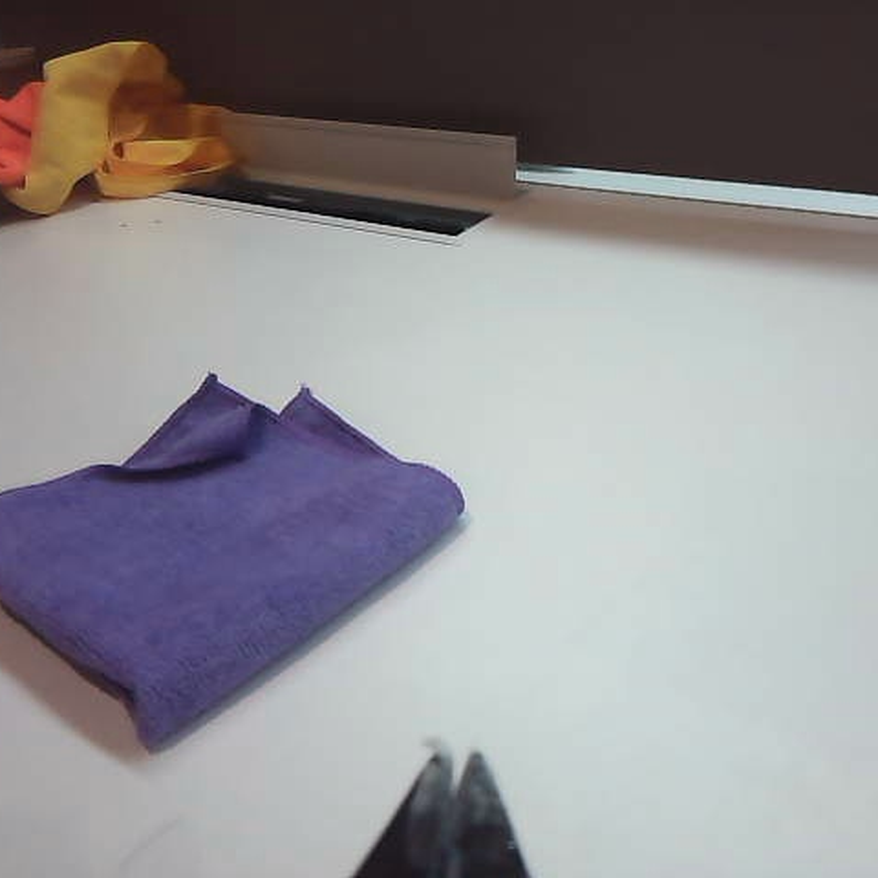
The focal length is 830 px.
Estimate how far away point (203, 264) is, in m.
0.66
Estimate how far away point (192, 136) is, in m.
0.89
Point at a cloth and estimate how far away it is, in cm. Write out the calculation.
Pixel: (202, 560)
Opposite edges: (45, 644), (350, 426)
Size in the image = sqrt((350 - 45)**2 + (644 - 426)**2) = 375 px
Actual size ~ 16.0 cm
Distance = focal length * actual size / size in the image = 830 * 16.0 / 375 = 35.4 cm
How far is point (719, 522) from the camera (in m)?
0.36
